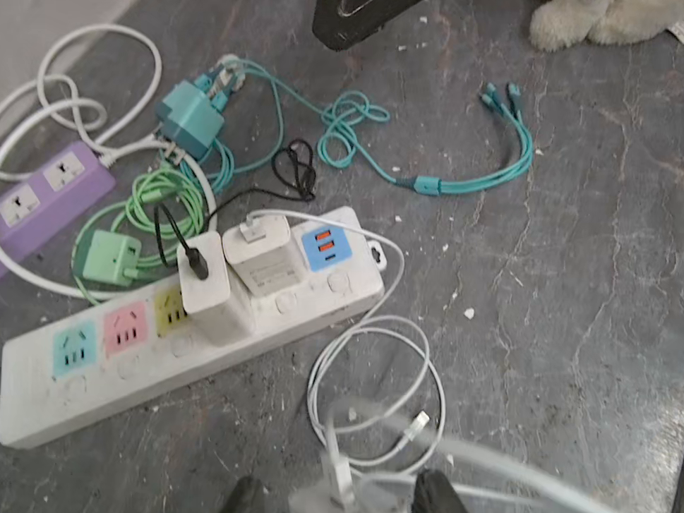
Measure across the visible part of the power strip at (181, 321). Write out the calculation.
True span ≈ 8.2 cm
Endpoints: (164, 279), (204, 377)
Span in pixels = √((204 − 164)² + (377 − 279)²) = 106 px
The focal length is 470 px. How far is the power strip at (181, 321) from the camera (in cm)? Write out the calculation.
Distance = focal length × true span ÷ span in pixels = 470 × 8.2 ÷ 106 = 36.4 cm
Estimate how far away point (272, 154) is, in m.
0.467
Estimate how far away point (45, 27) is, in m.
0.586
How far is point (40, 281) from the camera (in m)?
0.412
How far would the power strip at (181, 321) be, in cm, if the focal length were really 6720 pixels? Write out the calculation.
Distance = focal length × true span ÷ span in pixels = 6720 × 8.2 ÷ 106 = 519.8 cm
